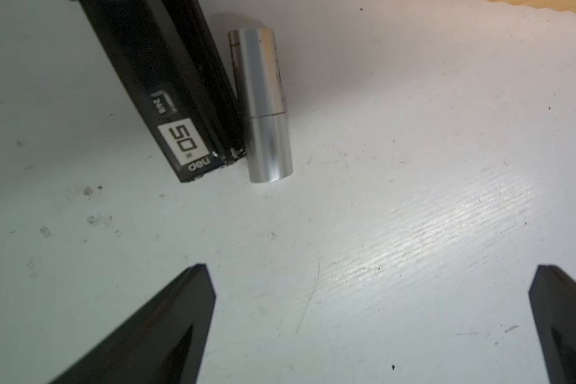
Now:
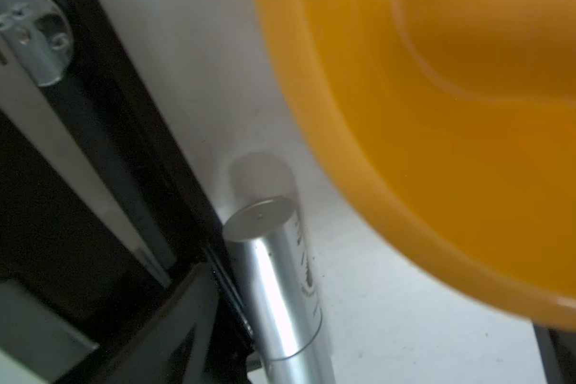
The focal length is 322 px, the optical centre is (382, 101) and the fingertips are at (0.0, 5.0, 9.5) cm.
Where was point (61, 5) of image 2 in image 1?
out of view
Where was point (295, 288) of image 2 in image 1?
[271, 71]
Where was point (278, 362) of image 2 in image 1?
[257, 119]
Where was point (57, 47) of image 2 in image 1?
out of view
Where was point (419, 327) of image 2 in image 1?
[350, 135]
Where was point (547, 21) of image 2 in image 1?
out of view
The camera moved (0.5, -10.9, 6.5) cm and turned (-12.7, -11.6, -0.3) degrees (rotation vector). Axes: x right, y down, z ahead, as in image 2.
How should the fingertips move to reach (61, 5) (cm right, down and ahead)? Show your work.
Same point in image 1: out of view, so can't triangulate
Estimated depth ≈ 9.4 cm
Right of the camera ≈ -9.4 cm
Down from the camera ≈ -2.6 cm
From the fingertips = (right, down, depth) − fingertips = (-9.4, -2.6, 9.4) − (0.0, 5.0, 9.5) = (-9.4, -7.6, -0.1) cm
If I closed now, would that point be between the fingertips? no
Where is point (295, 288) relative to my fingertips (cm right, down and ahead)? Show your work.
Same point in image 1: (271, 71)
Lens distortion: small
Corrected for the turn = (271, 71) rotated by (12.7, 11.6, 0.3) degrees = (337, -1)
Parallax in y = -1 − 288 = -289 px
Pixels from centre = -1 − 101 = -102 px
Depth = (focal length × move down − pixels from centre × move ahead) ÷ parallax = (322 × (-10.9) − (-102) × 6.5) ÷ (-289) = (-3509.8 − (-663)) ÷ (-289) = -2846.8 ÷ (-289) = 9.9 cm
Right of the camera ≈ -2.7 cm
Down from the camera ≈ 5.4 cm
From the fingertips = (right, down, depth) − fingertips = (-2.7, 5.4, 9.9) − (0.0, 5.0, 9.5) = (-2.7, 0.4, 0.4) cm
If I closed now, would that point be between the fingertips? maybe
